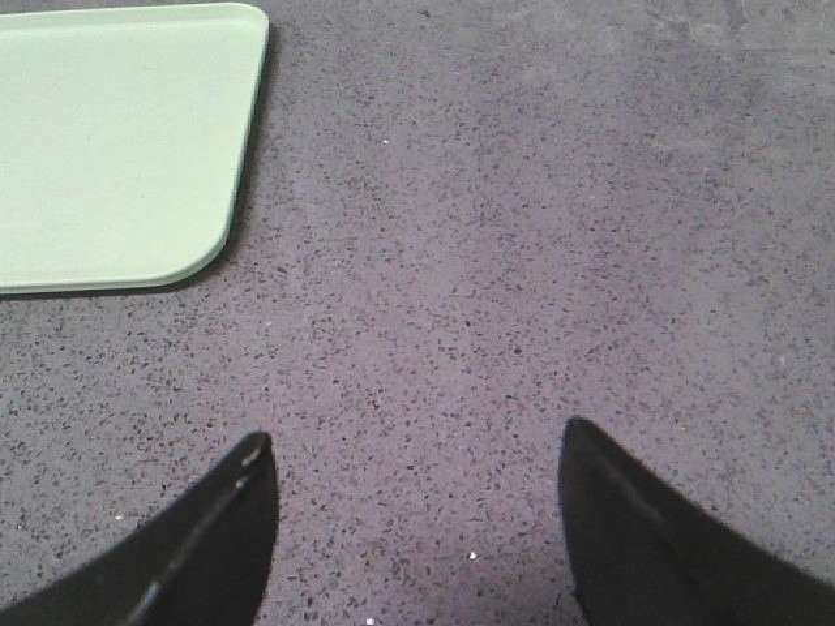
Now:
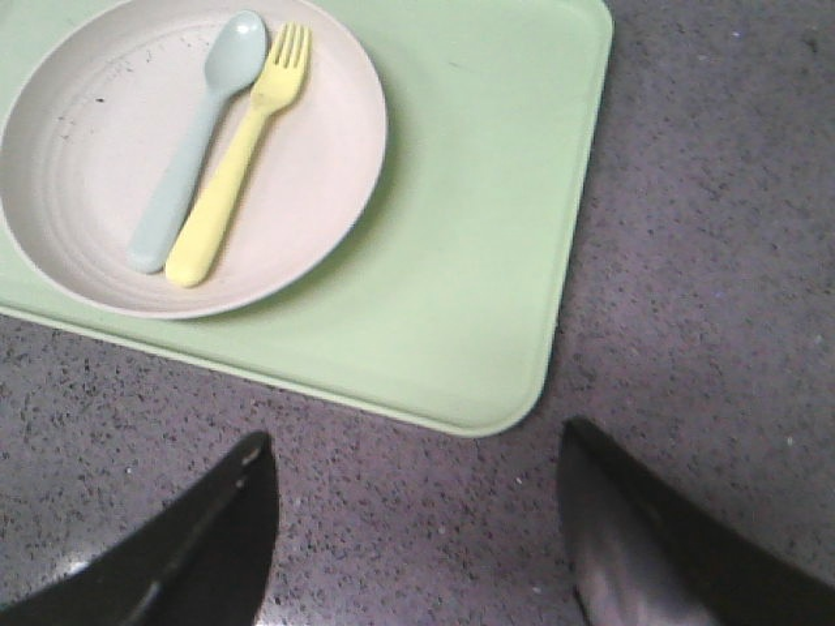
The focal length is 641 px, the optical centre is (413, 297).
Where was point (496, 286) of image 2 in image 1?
[188, 188]
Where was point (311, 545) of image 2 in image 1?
[11, 412]
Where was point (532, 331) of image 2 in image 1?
[221, 207]
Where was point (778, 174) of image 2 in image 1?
[409, 80]
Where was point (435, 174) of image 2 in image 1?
[131, 132]
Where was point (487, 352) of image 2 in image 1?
[182, 232]
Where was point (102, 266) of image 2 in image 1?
out of view
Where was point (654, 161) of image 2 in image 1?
[315, 92]
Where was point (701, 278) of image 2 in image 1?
[360, 149]
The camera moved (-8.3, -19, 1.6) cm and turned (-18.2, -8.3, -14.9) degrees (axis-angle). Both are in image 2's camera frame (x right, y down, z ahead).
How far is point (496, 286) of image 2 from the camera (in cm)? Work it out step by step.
Match in image 1: (188, 188)
Lens distortion: small
Corrected for the turn = (188, 188) rotated by (18.2, 8.3, 14.9) degrees = (332, -80)
Disparity in y = -80 - 286 = -366 px
Pixels from centre = -80 - 297 = -377 px
Depth = (focal length · move down - pixels from centre · move ahead) / disparity = (641 · (-19) - (-377) · 1.6) / (-366) = (-12179 - (-603.2)) / (-366) = -11575.8 / (-366) = 31.6 cm
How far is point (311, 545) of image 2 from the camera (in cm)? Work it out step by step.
Match in image 1: (11, 412)
Lens distortion: small
Corrected for the turn = (11, 412) rotated by (18.2, 8.3, 14.9) degrees = (135, 118)
Disparity in y = 118 - 545 = -427 px
Pixels from centre = 118 - 297 = -179 px
Depth = (focal length · move down - pixels from centre · move ahead) / disparity = (641 · (-19) - (-179) · 1.6) / (-427) = (-12179 - (-286.4)) / (-427) = -11892.6 / (-427) = 27.9 cm
